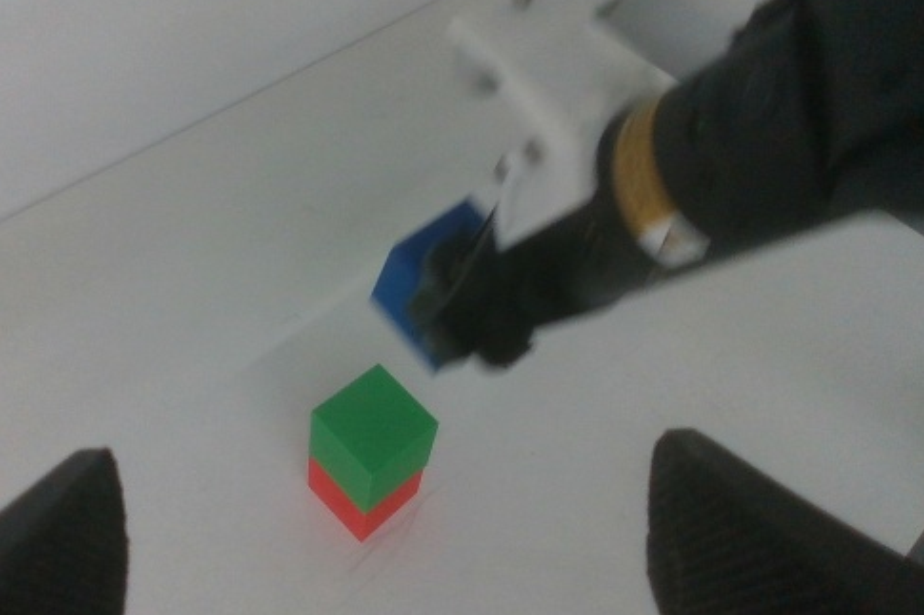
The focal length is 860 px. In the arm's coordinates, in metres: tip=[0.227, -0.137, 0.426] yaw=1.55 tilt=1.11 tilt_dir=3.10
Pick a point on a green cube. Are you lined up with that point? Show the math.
Green cube: pixel (374, 419)
Spot straight below the gripper: below the image
Gap right in the image ≈ 0.010 m
Gap up in the image ≈ 0.205 m
Image right, in the arm's axes = (cos(yaw), sin(yaw)) = (cos(1.55), sin(1.55)) = (0.021, 1.000)
Image up, in the arm's axes = (-sin(yaw), cos(yaw)) = (-1.000, 0.021)
Move = gap right × image right + gap up × image up = 0.010 × (0.021, 1.000) + 0.205 × (-1.000, 0.021) = (-0.205, 0.014) m
New position = tip + move = (0.227, -0.137) + (-0.205, 0.014) = (0.022, -0.123) m
Distance to move = √((-0.205)² + 0.014²) = 0.205 m
Lined up (within 0.02 m)? 0.205 ≥ 0.02, so no
